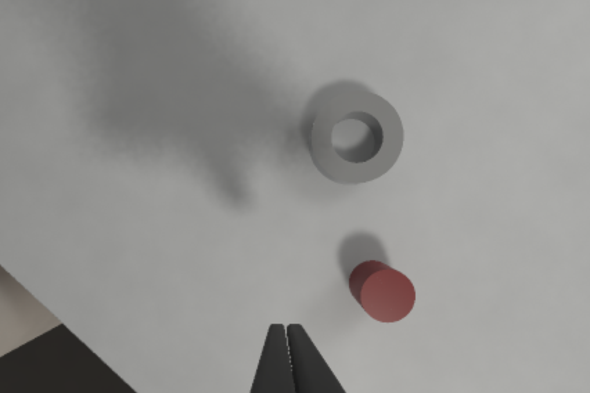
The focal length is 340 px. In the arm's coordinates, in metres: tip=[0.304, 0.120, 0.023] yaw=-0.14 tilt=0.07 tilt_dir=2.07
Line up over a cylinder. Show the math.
Cylinder: pixel (381, 291)
Going straight down, the gripper lands at: (282, 282)
Gap right in the image ~ 0.058 m
Gap up in the image ~ 0.003 m
Image right, in the arm's axes = (cos(yaw), sin(yaw)) = (cos(-0.14), sin(-0.14)) = (0.990, -0.140)
Image up, in the arm's axes = (-sin(yaw), cos(yaw)) = (0.140, 0.990)
Move = gap right * image right + gap up * image up = 0.058 * (0.990, -0.140) + 0.003 * (0.140, 0.990) = (0.058, -0.005) m
New position = tip + move = (0.304, 0.120) + (0.058, -0.005) = (0.362, 0.115) m
Distance to move = sqrt(0.058**2 + (-0.005)**2) = 0.058 m
Already lined up (within 0.02 m)? 0.058 >= 0.02, so no
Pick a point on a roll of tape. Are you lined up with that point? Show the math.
Roll of tape: pixel (369, 115)
Going straight down, the gripper lands at: (282, 282)
Gap right in the image ~ 0.053 m
Gap up in the image ~ 0.110 m
Image right, in the arm's axes = (cos(yaw), sin(yaw)) = (cos(-0.14), sin(-0.14)) = (0.990, -0.140)
Image up, in the arm's axes = (-sin(yaw), cos(yaw)) = (0.140, 0.990)
Move = gap right * image right + gap up * image up = 0.053 * (0.990, -0.140) + 0.110 * (0.140, 0.990) = (0.068, 0.101) m
New position = tip + move = (0.304, 0.120) + (0.068, 0.101) = (0.372, 0.221) m
Distance to move = sqrt(0.068**2 + 0.101**2) = 0.122 m
Lined up (within 0.02 m)? 0.122 >= 0.02, so no
